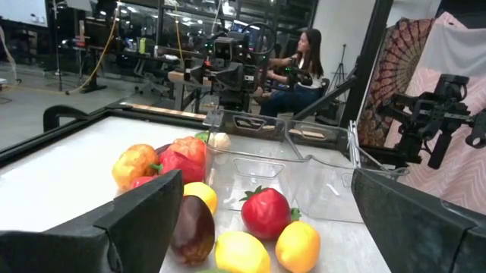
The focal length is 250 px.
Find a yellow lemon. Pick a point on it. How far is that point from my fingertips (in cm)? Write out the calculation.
Where the fingertips would meet: pixel (268, 181), depth ≈ 11.0 cm
Yellow lemon: pixel (298, 249), depth ≈ 27.5 cm
Forward = object depth - fingertip depth = 27.5 - 11.0 = 16.5 cm
Right of the fingertips ≈ 4.9 cm
Down from the fingertips ≈ 10.5 cm
Straight-line distance = sqrt(forward^2 + right^2 + down^2) = sqrt(16.5^2 + 4.9^2 + 10.5^2) = 20.2 cm
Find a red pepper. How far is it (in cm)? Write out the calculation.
Pixel: (175, 161)
Edges: (159, 159), (204, 177)
Size in pixels = sqrt((204 - 159)^2 + (177 - 159)^2) = 48 px
Physical size ≈ 7.8 cm
Depth = focal length * physical size / size in pixels = 250 * 7.8 / 48 = 40.6 cm
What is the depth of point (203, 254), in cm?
26.8
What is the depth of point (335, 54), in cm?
453.9
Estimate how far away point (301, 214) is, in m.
0.413
